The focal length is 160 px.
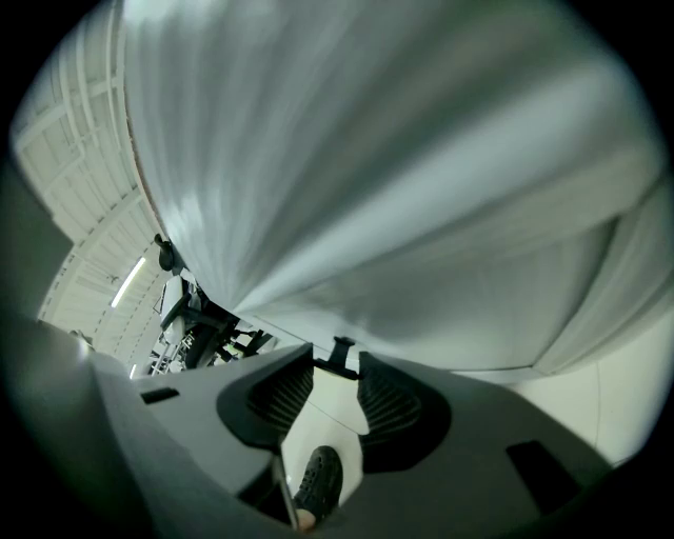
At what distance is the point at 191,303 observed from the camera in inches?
26.46

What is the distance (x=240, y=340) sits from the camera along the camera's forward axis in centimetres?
100.1

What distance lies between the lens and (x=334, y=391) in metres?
0.47

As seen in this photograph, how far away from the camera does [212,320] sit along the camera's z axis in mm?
691

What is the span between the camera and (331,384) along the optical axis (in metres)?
0.50

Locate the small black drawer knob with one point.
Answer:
(340, 356)

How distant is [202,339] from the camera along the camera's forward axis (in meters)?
0.65

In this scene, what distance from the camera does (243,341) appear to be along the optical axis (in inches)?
39.63
